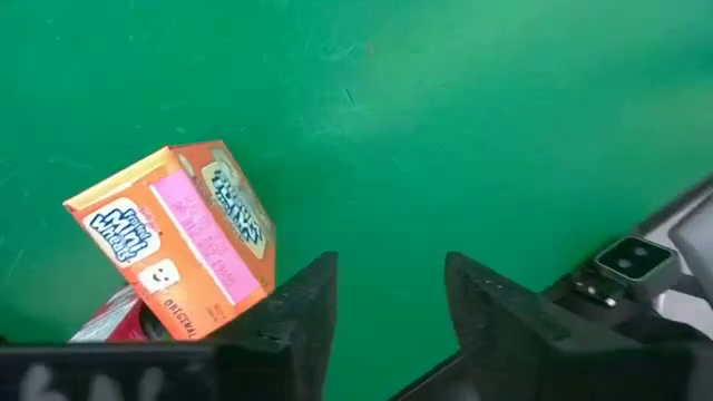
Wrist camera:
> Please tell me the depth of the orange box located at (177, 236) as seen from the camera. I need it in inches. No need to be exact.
~5 inches
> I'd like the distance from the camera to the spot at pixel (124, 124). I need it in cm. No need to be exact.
~23 centimeters
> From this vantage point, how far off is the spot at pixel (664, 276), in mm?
~290 millimeters
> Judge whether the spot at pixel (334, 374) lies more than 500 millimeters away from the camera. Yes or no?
no
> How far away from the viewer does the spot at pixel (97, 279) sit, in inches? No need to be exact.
~10 inches
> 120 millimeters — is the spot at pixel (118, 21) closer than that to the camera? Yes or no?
no
